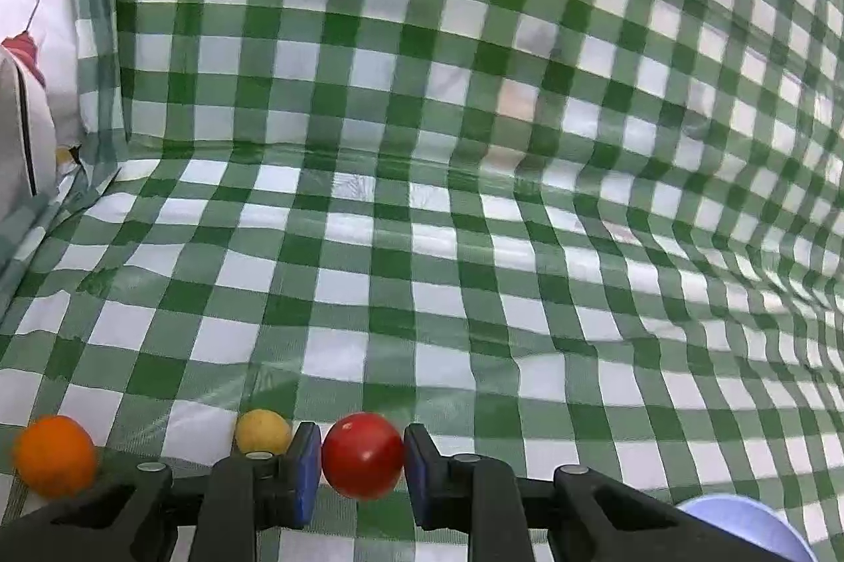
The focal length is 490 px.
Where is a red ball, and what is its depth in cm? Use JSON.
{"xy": [362, 452], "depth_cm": 14.2}
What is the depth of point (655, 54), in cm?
33.4
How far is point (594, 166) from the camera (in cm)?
39.8
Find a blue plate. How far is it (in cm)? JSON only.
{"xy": [745, 517], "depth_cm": 20.5}
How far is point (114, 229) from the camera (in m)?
0.31
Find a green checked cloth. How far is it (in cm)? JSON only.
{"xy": [535, 167], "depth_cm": 40.1}
